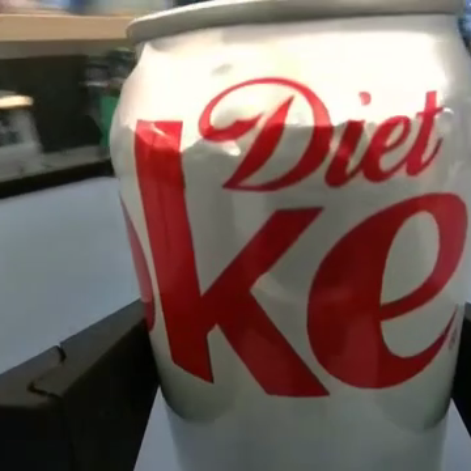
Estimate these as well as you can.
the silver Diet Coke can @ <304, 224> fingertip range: 0.05 metres
